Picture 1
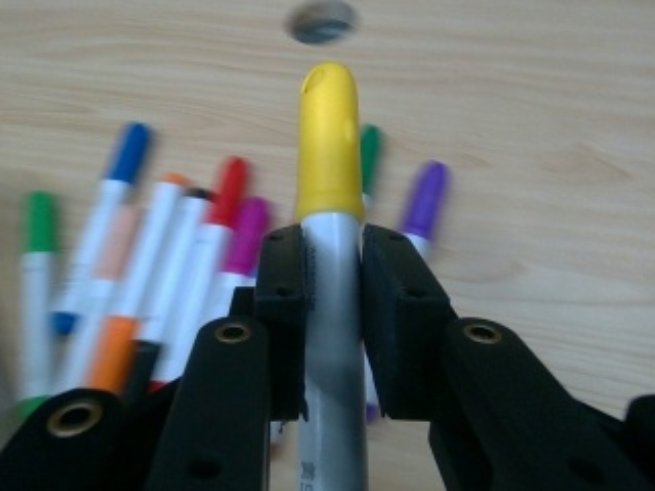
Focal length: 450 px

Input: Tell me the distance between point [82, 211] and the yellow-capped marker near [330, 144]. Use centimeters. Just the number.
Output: 20.3
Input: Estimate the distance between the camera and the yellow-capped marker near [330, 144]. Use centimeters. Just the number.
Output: 12.4
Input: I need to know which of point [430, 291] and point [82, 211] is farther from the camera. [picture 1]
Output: point [82, 211]
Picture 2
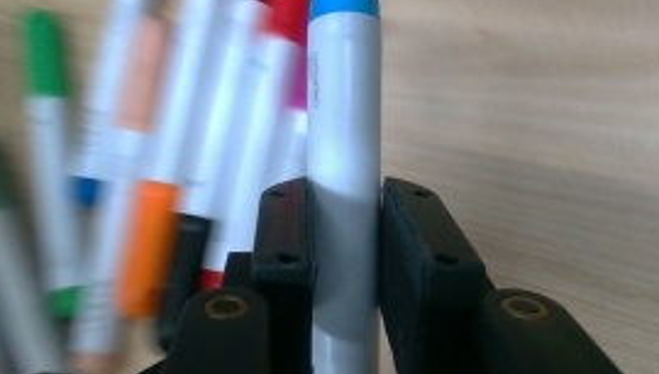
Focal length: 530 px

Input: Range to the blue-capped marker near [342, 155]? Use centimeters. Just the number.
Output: 9.8
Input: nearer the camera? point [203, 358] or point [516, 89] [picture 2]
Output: point [203, 358]
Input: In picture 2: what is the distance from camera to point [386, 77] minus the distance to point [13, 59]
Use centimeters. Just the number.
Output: -5.6
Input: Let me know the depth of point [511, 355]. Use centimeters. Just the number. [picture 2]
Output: 6.4
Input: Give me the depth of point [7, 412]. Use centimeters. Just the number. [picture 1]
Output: 20.7
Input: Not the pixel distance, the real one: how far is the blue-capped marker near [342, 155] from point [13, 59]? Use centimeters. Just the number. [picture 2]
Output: 21.4
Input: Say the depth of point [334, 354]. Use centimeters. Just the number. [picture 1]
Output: 9.1
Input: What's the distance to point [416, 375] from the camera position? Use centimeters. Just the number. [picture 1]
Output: 7.8
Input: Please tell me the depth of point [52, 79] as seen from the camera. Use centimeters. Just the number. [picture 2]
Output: 21.4
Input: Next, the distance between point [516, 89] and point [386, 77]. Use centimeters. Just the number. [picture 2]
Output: 4.2
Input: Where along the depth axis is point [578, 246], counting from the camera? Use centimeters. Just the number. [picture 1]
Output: 22.3
